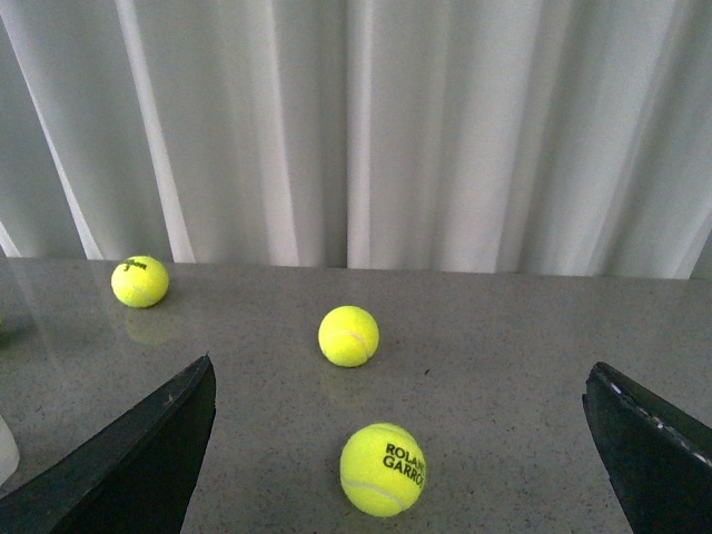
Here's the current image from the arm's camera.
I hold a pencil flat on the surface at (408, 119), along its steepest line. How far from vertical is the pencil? around 2°
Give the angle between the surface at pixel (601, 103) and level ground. around 86°
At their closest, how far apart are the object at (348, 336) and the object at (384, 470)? around 12.1 cm
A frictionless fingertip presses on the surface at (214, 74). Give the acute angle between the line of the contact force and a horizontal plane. around 8°
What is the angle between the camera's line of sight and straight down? around 61°
